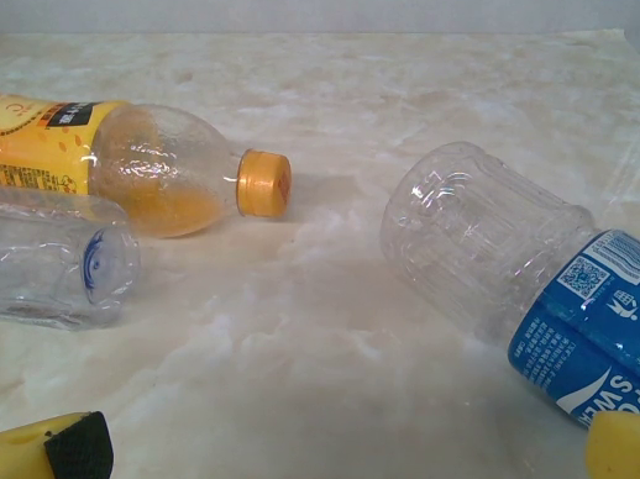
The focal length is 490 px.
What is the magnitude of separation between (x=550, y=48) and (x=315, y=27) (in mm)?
201

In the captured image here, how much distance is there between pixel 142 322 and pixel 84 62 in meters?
0.278

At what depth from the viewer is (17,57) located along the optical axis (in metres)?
0.410

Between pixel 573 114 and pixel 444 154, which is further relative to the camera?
pixel 573 114

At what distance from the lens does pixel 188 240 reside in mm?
254

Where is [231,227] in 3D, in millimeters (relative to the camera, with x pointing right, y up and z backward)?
(-46, 6, -259)

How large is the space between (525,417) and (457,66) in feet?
0.951

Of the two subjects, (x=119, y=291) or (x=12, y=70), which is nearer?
(x=119, y=291)

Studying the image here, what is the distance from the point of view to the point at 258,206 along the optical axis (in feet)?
0.741

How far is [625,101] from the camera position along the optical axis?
34.0 centimetres

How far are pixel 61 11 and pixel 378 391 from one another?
1.403ft

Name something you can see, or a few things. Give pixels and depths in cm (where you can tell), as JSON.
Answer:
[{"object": "blue-labelled bottle", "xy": [568, 287], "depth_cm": 15.1}, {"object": "orange-labelled bottle", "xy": [100, 156], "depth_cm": 21.9}, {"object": "clear bottle", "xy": [37, 262]}]

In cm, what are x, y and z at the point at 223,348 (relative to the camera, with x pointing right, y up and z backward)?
(-4.1, -4.6, -20.7)

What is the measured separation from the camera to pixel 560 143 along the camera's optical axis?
305 mm

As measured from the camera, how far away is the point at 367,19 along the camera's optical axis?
0.421 meters

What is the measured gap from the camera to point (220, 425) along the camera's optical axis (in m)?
0.183

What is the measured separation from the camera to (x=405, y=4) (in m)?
0.412

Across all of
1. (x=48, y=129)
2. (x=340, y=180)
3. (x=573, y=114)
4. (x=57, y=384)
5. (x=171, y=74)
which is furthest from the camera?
(x=171, y=74)
